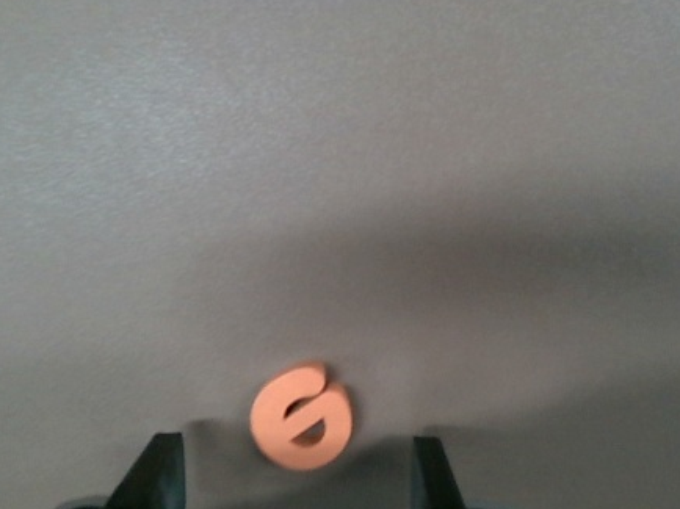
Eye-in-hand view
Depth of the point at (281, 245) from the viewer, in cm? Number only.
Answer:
15.8
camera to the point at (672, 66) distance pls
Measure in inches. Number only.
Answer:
5.8
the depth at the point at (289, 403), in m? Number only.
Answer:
0.156
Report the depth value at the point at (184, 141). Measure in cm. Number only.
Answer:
15.7
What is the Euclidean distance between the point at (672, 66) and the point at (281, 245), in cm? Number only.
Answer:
10.7
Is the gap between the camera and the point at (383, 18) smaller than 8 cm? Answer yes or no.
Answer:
No
